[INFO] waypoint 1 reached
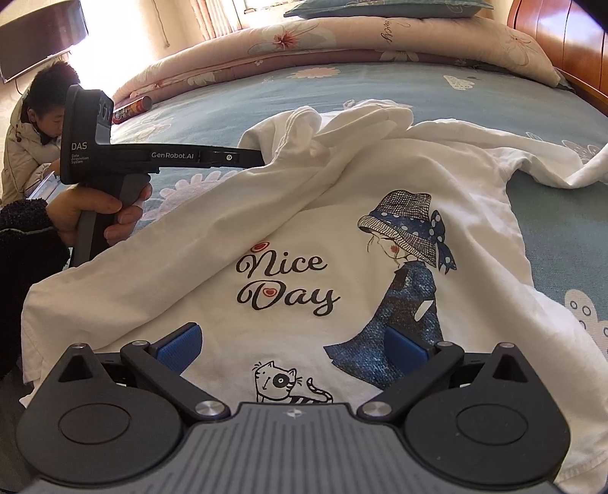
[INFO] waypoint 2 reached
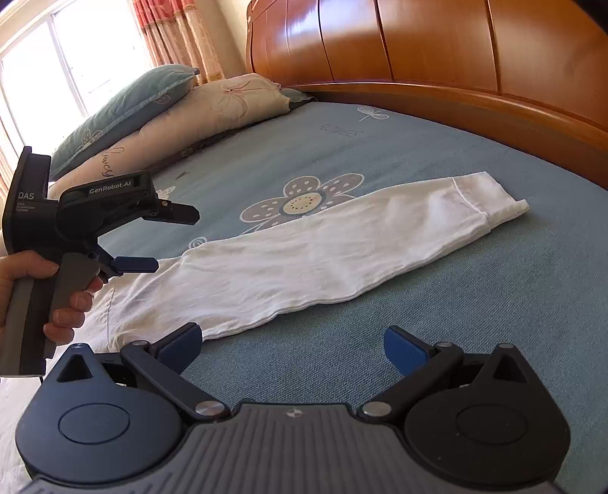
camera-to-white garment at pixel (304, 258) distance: 24.9 centimetres
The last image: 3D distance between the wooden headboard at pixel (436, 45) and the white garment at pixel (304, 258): 43.2 centimetres
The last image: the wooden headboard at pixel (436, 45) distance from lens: 32.5 centimetres
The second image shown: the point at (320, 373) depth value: 16.7 centimetres
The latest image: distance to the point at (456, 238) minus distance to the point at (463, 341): 5.1 centimetres
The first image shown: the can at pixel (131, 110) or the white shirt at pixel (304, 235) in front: the white shirt
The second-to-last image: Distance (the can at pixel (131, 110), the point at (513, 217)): 126.3 centimetres
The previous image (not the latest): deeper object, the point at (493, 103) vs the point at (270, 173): the point at (493, 103)
